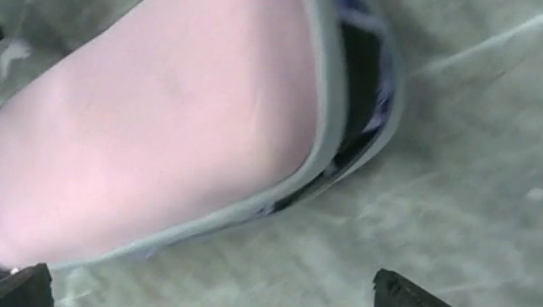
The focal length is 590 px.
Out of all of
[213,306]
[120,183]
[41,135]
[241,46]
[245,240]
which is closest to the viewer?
[241,46]

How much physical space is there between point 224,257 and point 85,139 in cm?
9.5

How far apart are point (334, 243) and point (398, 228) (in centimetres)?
2.7

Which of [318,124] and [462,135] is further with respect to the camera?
[462,135]

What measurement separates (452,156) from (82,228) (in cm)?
12.6

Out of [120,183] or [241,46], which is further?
[120,183]

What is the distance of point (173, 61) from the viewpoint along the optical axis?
0.551 feet

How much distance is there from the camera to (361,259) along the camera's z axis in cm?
22.3

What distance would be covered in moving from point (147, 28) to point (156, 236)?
0.214 ft

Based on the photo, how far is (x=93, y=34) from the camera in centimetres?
26.0

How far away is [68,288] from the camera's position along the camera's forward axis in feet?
1.076

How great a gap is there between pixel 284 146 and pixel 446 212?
2.98 inches

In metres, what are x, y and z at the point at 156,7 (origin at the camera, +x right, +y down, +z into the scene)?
(-0.034, -0.042, 0.173)

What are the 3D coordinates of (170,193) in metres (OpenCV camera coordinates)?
(-0.030, 0.012, 0.172)

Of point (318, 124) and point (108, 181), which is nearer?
point (318, 124)

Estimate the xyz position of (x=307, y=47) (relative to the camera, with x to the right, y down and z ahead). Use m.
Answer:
(0.009, -0.027, 0.155)

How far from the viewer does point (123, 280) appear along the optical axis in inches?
11.80

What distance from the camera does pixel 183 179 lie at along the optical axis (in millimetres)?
168

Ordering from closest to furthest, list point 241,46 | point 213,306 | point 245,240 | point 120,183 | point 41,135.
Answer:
point 241,46, point 120,183, point 41,135, point 245,240, point 213,306

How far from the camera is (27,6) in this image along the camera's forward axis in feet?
0.906

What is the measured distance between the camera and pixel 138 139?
0.176m

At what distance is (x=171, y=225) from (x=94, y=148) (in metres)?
0.036

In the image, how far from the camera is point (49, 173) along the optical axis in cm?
20.3
